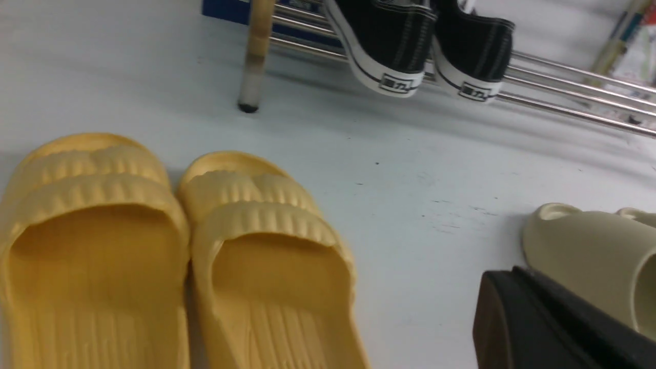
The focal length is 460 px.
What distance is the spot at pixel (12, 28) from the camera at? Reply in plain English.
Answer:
It's 47.4 centimetres away.
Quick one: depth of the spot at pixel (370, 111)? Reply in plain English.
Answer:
Close to 56.6 centimetres.
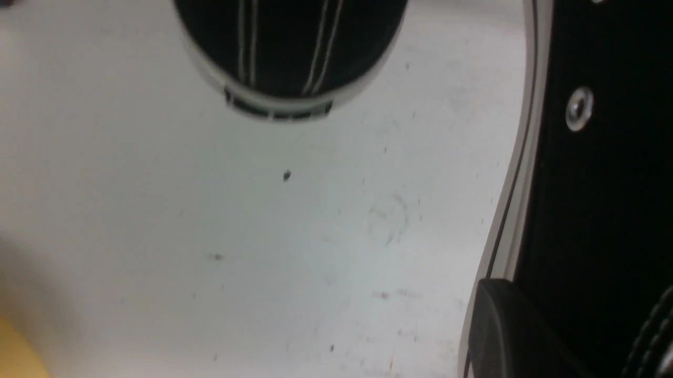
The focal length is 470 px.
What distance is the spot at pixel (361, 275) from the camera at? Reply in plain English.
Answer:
It's 22.6 centimetres away.
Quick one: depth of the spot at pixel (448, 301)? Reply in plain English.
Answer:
Close to 23.1 centimetres.
